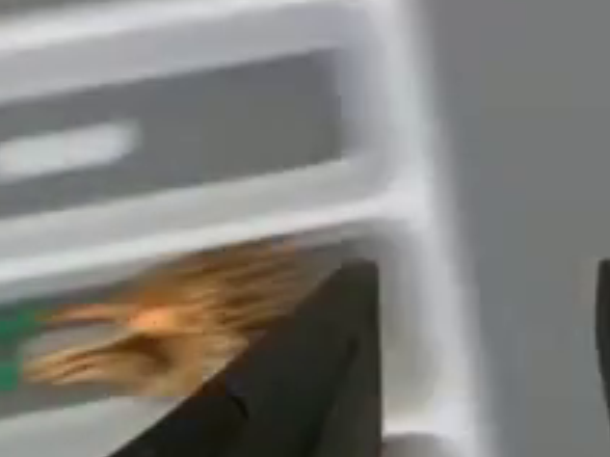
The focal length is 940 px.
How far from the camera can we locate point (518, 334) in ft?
0.98

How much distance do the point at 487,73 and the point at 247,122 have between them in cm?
7.6

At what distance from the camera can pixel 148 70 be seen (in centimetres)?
28.8

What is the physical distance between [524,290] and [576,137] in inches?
2.03

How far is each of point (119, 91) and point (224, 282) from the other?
0.216ft

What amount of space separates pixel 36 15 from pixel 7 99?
27mm

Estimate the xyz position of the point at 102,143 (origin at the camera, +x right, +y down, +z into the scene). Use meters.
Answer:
(-0.061, -0.026, 0.291)

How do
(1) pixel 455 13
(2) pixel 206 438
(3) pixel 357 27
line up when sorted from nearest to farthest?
(2) pixel 206 438, (3) pixel 357 27, (1) pixel 455 13

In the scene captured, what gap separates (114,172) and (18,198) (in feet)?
0.10

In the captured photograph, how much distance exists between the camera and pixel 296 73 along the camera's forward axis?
28.9 centimetres

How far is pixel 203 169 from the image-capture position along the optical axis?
0.29 meters

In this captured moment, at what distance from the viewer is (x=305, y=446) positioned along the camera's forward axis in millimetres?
75

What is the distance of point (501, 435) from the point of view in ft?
1.00

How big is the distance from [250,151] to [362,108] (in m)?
0.04

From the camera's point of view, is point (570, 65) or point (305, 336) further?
point (570, 65)

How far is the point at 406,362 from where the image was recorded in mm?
273

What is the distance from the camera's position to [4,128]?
290 mm

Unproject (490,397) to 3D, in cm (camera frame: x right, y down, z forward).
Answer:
(5.9, 5.3, 30.2)

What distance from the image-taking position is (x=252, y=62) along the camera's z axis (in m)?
0.29

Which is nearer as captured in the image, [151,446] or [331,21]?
[151,446]

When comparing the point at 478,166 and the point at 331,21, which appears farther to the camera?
the point at 478,166

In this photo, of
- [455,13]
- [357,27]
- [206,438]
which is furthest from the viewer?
[455,13]

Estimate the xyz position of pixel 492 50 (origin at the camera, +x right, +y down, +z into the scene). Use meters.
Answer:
(0.059, -0.056, 0.289)
